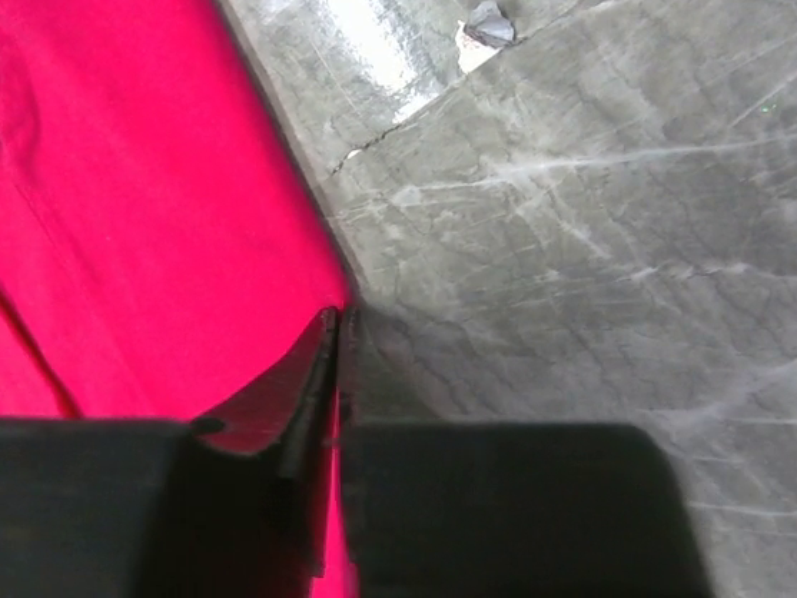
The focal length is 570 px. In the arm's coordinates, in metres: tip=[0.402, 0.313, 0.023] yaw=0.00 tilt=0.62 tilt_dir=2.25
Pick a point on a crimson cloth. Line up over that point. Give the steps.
Crimson cloth: at (112, 251)
Going straight down, the gripper lands at: (345, 316)
Error right in the picture ≈ -0.082 m
Error up in the picture ≈ 0.006 m
Picture right, in the arm's axes = (cos(yaw), sin(yaw)) = (cos(0.00), sin(0.00)) = (1.000, 0.000)
Picture up, in the arm's axes = (-sin(yaw), cos(yaw)) = (0.000, 1.000)
Move = error right × picture right + error up × picture up = -0.082 × (1.000, 0.000) + 0.006 × (0.000, 1.000) = (-0.082, 0.006) m
New position = tip + move = (0.402, 0.313) + (-0.082, 0.006) = (0.320, 0.319) m
Distance to move = √((-0.082)² + 0.006²) = 0.082 m
Lined up before moving (within 0.02 m)? 0.082 ≥ 0.02, so no
